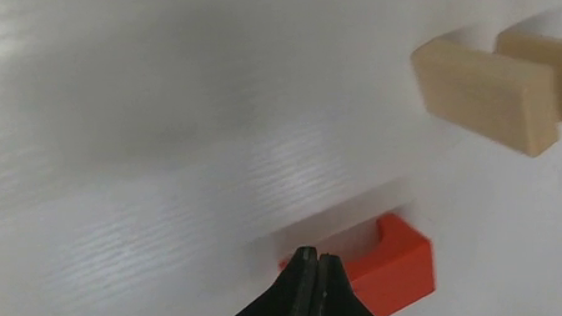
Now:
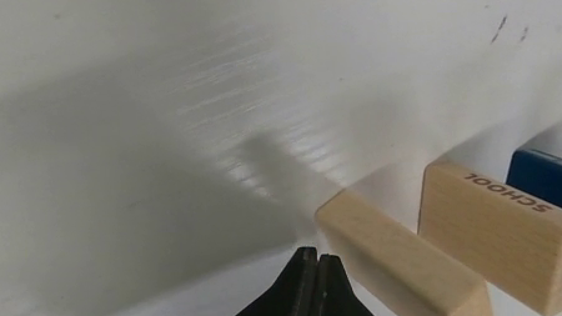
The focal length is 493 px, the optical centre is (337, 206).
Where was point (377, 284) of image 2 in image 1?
[463, 99]
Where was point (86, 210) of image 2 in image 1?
[259, 11]
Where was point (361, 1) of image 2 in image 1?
out of view
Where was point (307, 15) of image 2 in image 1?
out of view
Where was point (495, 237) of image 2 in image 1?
[557, 75]
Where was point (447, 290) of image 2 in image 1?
[523, 76]
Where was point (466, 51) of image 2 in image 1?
out of view
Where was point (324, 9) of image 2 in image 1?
out of view
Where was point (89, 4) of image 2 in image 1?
out of view
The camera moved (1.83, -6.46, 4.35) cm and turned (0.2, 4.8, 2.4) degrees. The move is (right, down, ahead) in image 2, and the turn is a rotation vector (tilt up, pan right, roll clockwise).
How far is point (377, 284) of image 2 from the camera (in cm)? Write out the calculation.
Same point in image 1: (463, 99)
Lens distortion: small
With the camera's turn undone = (463, 99) rotated by (-0.2, -4.8, -2.4) degrees = (415, 98)
Shift in y = 98 − 284 = -186 px
Pixels from centre = 98 − 206 = -108 px
Depth = (focal length × move down − pixels from centre × move ahead) ÷ shift = (493 × (-6.46) − (-108) × 4.35) ÷ (-186) = (-3184.78 − (-469.8)) ÷ (-186) = -2714.98 ÷ (-186) = 14.6 cm
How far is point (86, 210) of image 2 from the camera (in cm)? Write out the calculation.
Same point in image 1: (259, 11)
Lens distortion: small
With the camera's turn undone = (259, 11) rotated by (-0.2, -4.8, -2.4) degrees = (208, 14)
Shift in y = 14 − 210 = -196 px
Pixels from centre = 14 − 206 = -192 px
Depth = (focal length × move down − pixels from centre × move ahead) ÷ shift = (493 × (-6.46) − (-192) × 4.35) ÷ (-196) = (-3184.78 − (-835.2)) ÷ (-196) = -2349.58 ÷ (-196) = 12.0 cm
